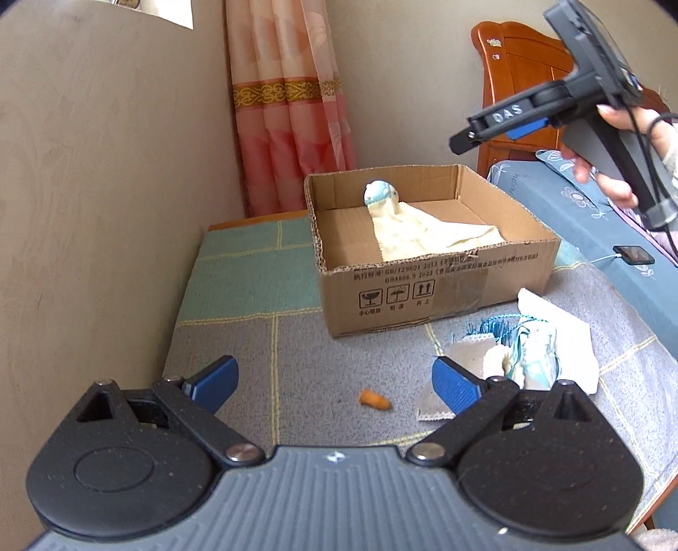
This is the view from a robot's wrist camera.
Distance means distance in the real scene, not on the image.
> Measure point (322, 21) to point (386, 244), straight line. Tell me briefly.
Close to 70.8 cm.
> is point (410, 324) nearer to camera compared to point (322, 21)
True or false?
True
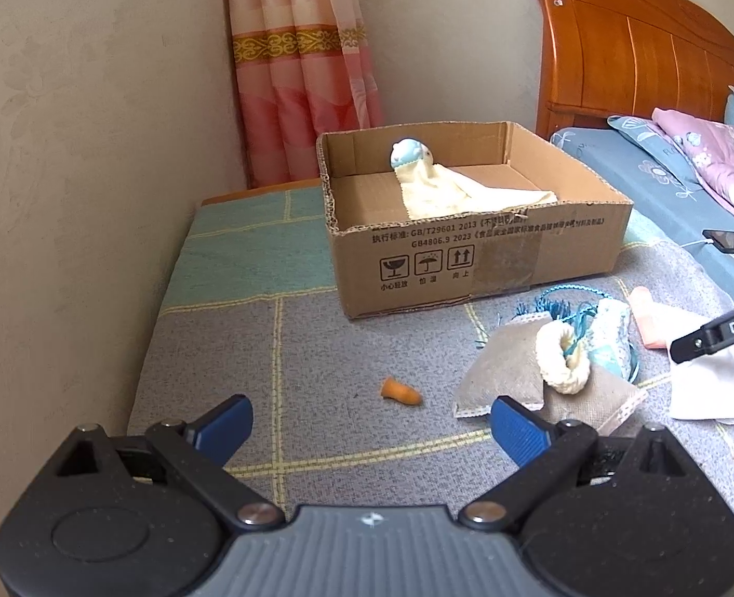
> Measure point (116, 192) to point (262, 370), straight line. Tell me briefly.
Close to 19.4 cm.
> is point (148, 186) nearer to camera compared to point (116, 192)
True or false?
False
